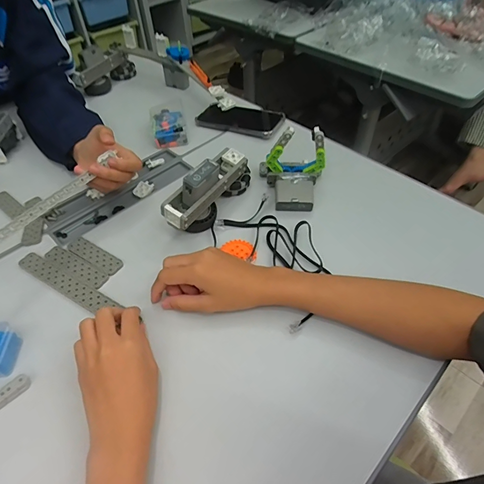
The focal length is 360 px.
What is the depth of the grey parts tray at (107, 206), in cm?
58.3
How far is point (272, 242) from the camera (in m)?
0.465
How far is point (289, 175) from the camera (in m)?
0.485
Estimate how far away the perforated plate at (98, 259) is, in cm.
48.7
